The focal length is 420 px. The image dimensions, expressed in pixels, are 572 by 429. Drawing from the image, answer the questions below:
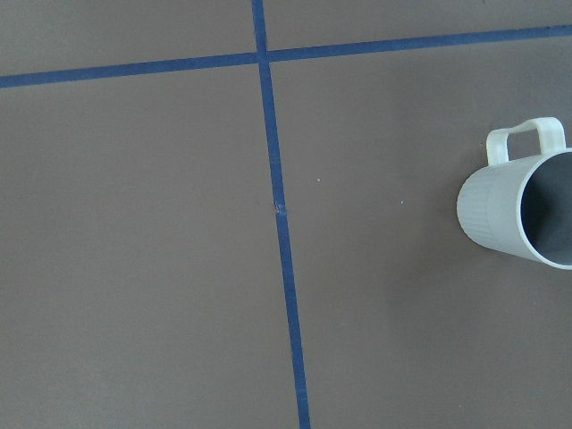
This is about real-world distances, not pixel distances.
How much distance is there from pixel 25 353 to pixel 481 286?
0.412 meters

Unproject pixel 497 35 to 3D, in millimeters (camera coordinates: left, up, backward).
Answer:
(-192, 165, -377)

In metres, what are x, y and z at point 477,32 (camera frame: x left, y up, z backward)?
(-0.174, 0.167, -0.376)

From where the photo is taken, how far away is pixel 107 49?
0.358 m

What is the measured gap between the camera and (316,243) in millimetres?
373

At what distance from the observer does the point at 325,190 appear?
0.373 m

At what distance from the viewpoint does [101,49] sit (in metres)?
0.358

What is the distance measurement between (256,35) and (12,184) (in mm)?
247

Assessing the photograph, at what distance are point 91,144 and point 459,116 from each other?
32.8 centimetres

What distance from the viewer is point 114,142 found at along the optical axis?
0.361 metres

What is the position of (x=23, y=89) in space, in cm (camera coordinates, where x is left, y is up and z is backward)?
(22.5, 10.9, -35.5)

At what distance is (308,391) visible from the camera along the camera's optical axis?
0.377 m

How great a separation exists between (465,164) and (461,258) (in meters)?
0.086

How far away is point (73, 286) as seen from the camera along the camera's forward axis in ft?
1.188

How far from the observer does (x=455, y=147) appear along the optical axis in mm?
378

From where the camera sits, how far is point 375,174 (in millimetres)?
375

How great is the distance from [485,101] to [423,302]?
192 mm

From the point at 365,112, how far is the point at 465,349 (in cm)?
23.6
